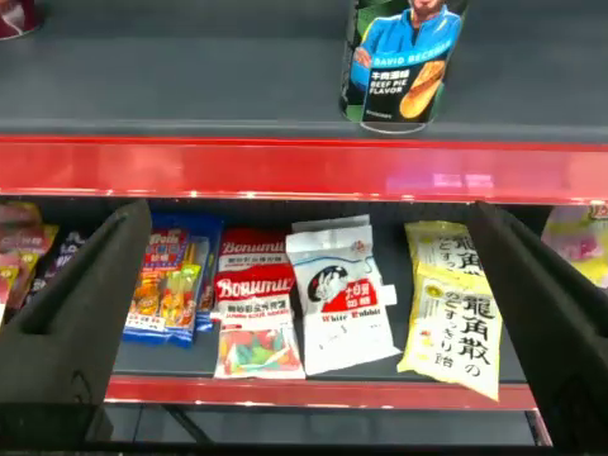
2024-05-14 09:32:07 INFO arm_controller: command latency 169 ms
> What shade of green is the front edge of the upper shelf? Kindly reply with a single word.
Red
> Give me the depth of point x=418, y=118. Use a full sentence.
Point x=418, y=118 lies at roughly 10.5 inches from the camera.
> Does the gap between the lens and point x=555, y=98 exceed 5 inches? Write 1 for yes and 0 for no.
1
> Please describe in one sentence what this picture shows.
The picture shows a dark shelf unit with red edges holding several colourful packets of sweets and a cylindrical can above them, with the dark fingers of a gripper visible on both sides.
> Checking: how far is point x=450, y=183 from my camera right now? Use a full sentence.
The camera depth at point x=450, y=183 is 11.1 inches.
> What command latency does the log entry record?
The recorded command latency is 169 ms.
> Looking at this photo, would you say point x=191, y=336 is nearer to the camera than the dark can located at x=404, y=63? Write 1 for yes and 0 for no.
0
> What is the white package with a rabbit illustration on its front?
It is a packet of White Rabbit candy.
